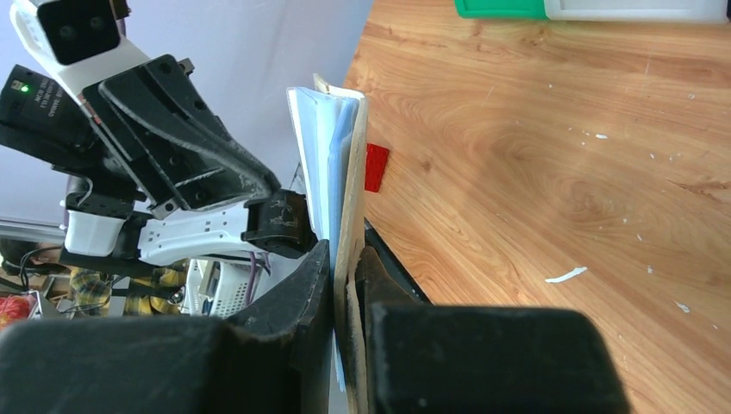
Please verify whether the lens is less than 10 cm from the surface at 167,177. No.
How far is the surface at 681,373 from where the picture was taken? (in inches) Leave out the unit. 8.2
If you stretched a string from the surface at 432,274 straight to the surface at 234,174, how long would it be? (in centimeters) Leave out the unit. 24.5
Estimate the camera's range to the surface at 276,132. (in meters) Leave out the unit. 0.772
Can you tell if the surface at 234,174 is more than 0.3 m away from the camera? No.
